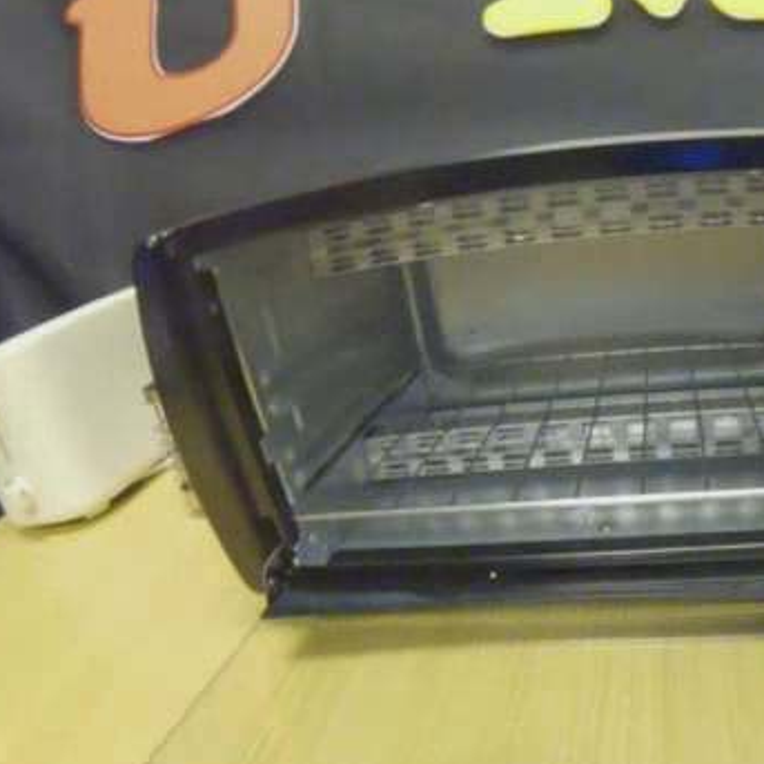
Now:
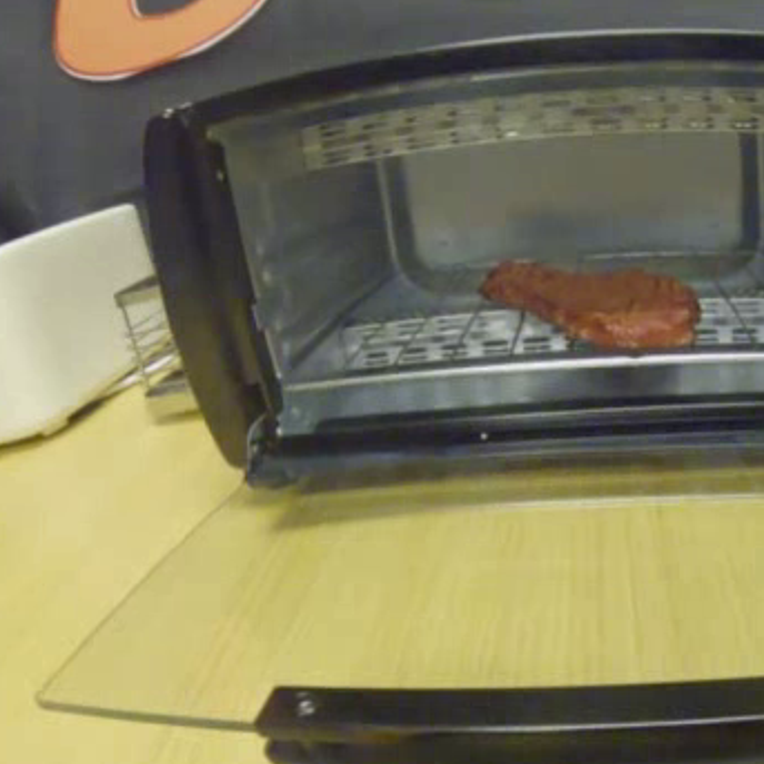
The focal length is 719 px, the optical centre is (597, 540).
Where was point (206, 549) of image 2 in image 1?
[226, 687]
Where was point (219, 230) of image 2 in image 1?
[218, 362]
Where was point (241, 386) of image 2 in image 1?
[255, 517]
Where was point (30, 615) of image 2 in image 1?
[68, 722]
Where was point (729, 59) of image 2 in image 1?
[744, 158]
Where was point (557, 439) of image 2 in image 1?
[570, 581]
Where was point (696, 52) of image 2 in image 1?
[709, 152]
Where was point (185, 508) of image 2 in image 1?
[215, 621]
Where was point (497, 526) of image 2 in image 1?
[505, 670]
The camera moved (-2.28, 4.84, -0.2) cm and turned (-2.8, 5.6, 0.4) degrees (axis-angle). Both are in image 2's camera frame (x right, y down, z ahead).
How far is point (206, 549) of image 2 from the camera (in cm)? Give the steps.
Same point in image 1: (226, 687)
Lens distortion: too large to triangulate
Estimated depth ~ 26.3 cm
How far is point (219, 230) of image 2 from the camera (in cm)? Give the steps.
Same point in image 1: (218, 362)
Lens distortion: too large to triangulate
Estimated depth ~ 21.7 cm
